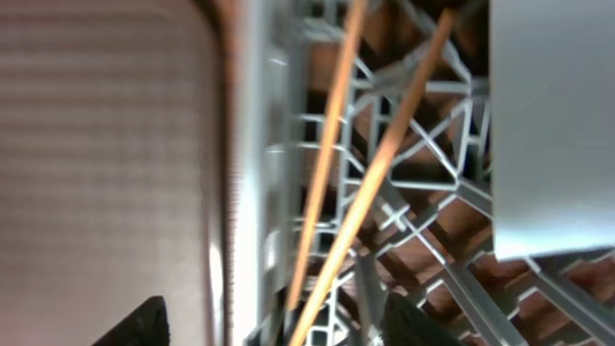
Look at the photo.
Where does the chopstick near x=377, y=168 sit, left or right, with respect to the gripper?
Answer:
Right.
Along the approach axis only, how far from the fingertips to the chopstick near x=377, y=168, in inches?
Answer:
2.9in.
